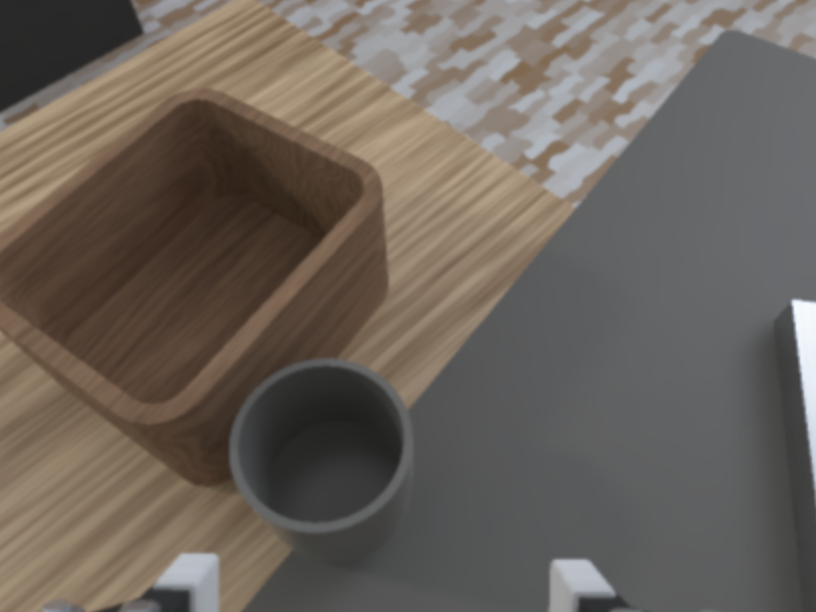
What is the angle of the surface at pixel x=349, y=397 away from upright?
1°
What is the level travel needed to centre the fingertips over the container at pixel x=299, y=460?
50 mm
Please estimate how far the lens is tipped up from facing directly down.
33°
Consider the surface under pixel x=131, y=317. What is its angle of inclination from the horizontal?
0°
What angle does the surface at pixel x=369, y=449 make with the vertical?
90°
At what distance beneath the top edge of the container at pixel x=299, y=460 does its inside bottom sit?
44 mm
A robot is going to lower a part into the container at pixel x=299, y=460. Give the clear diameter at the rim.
49 mm
